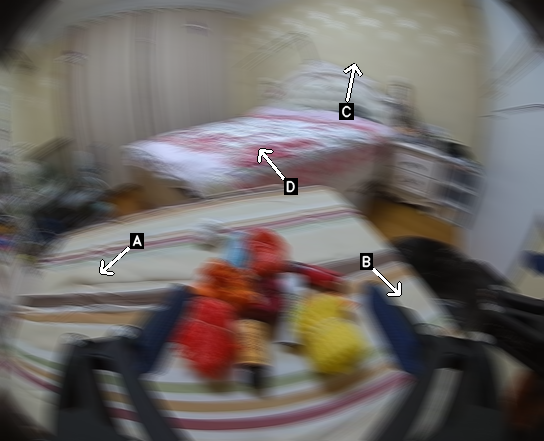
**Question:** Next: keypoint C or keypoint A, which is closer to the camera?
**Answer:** keypoint A

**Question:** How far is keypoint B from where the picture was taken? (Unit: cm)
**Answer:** 22.7

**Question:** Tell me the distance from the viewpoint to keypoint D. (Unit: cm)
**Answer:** 80.9

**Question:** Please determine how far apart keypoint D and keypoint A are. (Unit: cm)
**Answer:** 69.3

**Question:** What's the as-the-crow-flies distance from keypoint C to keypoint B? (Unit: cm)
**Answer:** 246.1

